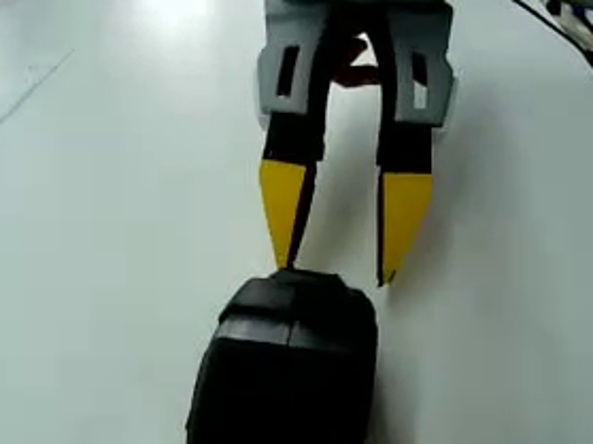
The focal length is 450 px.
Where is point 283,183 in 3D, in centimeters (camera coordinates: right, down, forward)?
(-0.6, -1.7, 19.6)

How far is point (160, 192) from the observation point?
0.278 m

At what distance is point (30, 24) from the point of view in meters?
0.633

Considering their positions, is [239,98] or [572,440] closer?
[572,440]

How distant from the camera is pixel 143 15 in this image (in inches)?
21.15

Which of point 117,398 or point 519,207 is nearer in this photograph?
point 117,398

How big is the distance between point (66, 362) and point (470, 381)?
0.194m

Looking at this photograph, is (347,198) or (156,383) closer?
(156,383)

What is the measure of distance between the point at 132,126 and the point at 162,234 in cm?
13.2

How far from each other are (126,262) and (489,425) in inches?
8.02

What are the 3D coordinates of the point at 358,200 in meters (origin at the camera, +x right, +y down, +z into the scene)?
(0.036, -0.013, 0.258)

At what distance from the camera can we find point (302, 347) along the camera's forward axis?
9.6 cm

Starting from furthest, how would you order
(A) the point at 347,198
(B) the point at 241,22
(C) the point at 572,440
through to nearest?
(B) the point at 241,22 > (A) the point at 347,198 > (C) the point at 572,440

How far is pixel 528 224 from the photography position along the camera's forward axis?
23.8 centimetres

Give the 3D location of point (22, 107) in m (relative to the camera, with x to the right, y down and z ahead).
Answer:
(-0.285, -0.127, 0.398)

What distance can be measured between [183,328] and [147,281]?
0.038 meters

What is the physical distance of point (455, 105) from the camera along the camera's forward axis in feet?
1.071

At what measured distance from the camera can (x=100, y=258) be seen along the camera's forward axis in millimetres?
242

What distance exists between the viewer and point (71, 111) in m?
0.372

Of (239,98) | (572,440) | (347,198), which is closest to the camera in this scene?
(572,440)

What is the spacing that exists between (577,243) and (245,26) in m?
0.394

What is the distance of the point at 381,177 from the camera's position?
0.195 metres

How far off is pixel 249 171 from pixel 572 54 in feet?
1.262
